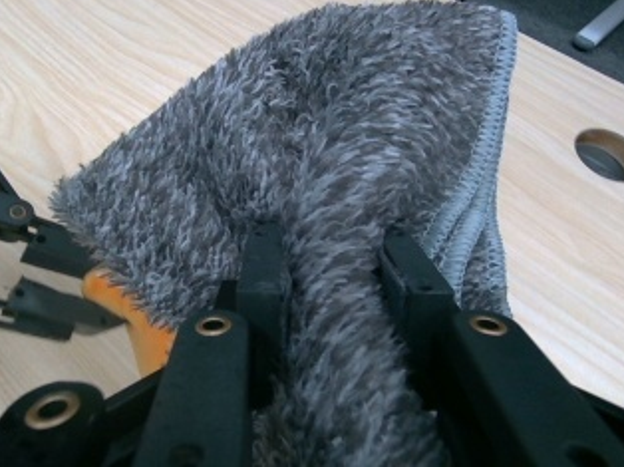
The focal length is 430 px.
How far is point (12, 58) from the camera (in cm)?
32.5
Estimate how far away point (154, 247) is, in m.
0.103
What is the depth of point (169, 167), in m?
0.111
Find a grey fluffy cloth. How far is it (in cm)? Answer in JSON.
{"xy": [328, 136], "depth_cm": 10.9}
